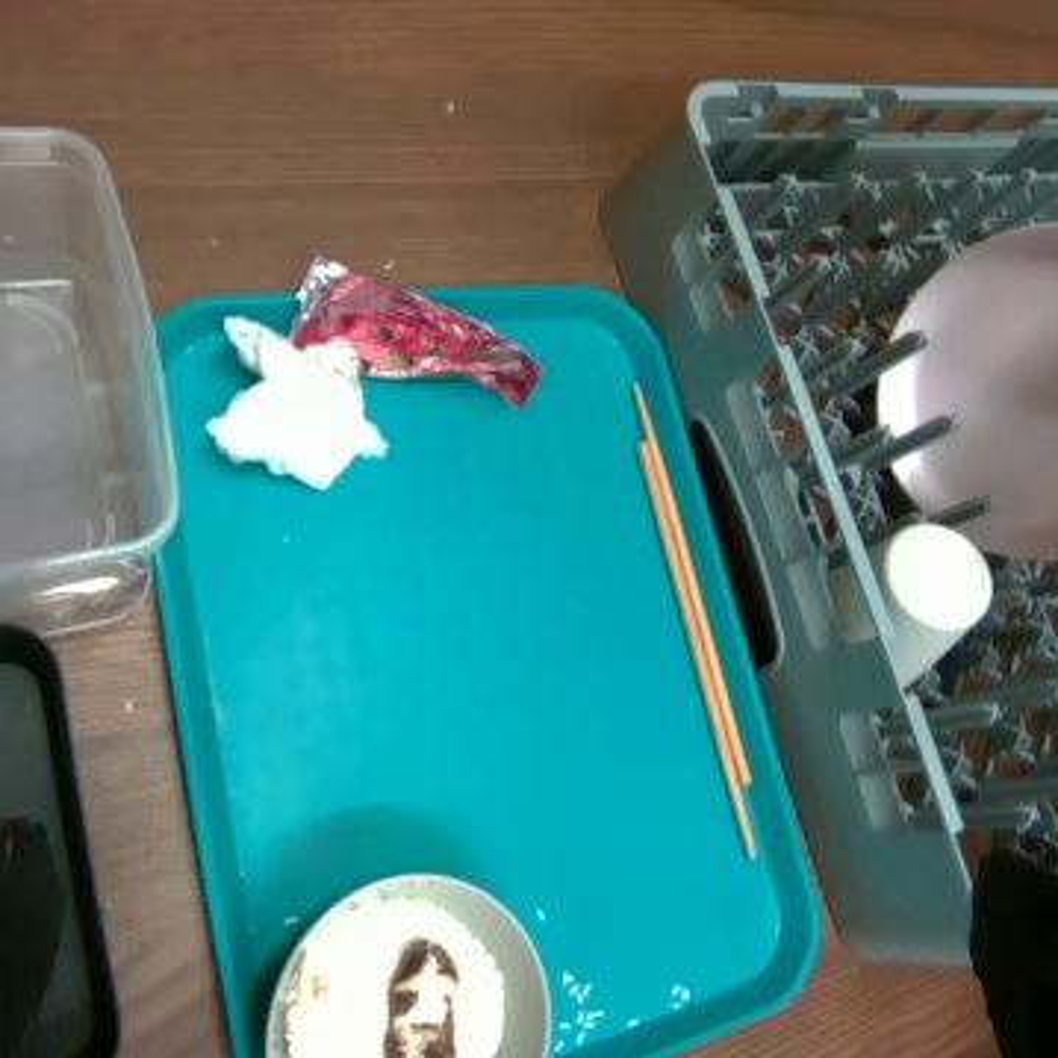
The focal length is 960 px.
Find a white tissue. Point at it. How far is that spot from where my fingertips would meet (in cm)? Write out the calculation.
Where the fingertips would meet: pixel (511, 871), depth ≈ 9.5 cm
White tissue: pixel (293, 425), depth ≈ 46.9 cm
Ahead = object depth - fingertip depth = 46.9 - 9.5 = 37.4 cm
Right of the fingertips ≈ -11.1 cm
Down from the fingertips ≈ -8.6 cm
Straight-line distance = √(ahead² + right² + down²) = √(37.4² + (-11.1)² + (-8.6)²) = 39.9 cm
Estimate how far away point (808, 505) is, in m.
0.505
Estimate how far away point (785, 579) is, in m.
0.525
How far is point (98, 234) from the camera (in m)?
0.399
